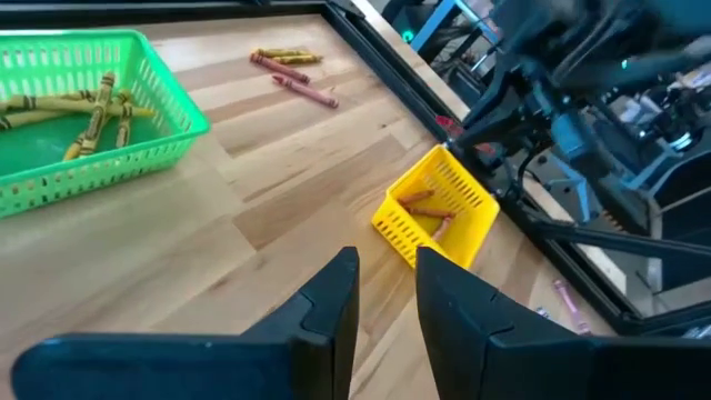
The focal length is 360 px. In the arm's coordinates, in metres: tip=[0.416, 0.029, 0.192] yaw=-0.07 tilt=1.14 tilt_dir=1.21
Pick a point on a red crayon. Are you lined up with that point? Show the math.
Red crayon: at (329, 101)
Going straight down, the gripper lands at: (217, 398)
Gap right in the picture: about 0.052 m
Gap up in the picture: about 0.356 m
Picture right, in the arm's axes = (cos(yaw), sin(yaw)) = (cos(-0.07), sin(-0.07)) = (0.998, -0.070)
Picture up, in the arm's axes = (-sin(yaw), cos(yaw)) = (0.070, 0.998)
Move = gap right * picture right + gap up * picture up = 0.052 * (0.998, -0.070) + 0.356 * (0.070, 0.998) = (0.077, 0.352) m
Goal = tip + move = (0.416, 0.029) + (0.077, 0.352) = (0.493, 0.381) m
Length of the move = sqrt(0.077^2 + 0.352^2) = 0.360 m
Lined up (within 0.02 m)? 0.360 >= 0.02, so no
